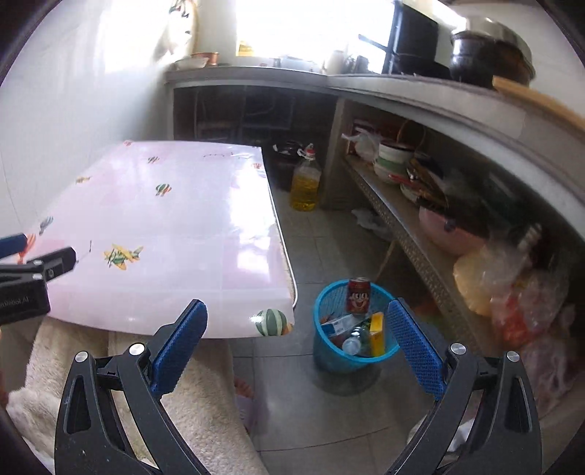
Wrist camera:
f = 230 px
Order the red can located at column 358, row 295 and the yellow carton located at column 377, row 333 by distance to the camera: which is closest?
the yellow carton

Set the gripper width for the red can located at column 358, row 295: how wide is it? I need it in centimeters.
6.1 cm

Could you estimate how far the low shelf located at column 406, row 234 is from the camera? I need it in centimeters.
58.0 cm

